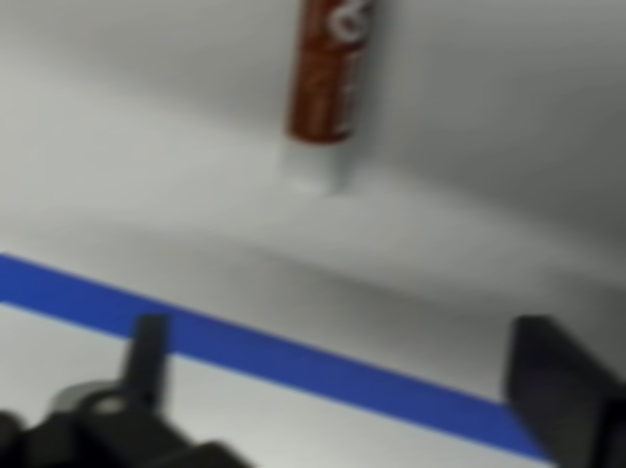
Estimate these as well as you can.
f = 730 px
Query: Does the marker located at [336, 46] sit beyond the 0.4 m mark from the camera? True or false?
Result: false
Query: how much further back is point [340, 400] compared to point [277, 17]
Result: 0.088 m
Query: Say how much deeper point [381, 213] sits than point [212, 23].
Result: 0.037 m
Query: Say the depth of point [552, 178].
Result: 0.218 m
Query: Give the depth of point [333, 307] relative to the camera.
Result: 0.246 m
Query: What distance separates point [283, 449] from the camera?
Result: 0.292 m
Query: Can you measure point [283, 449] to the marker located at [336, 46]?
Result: 0.174 m
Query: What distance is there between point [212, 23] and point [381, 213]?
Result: 0.076 m
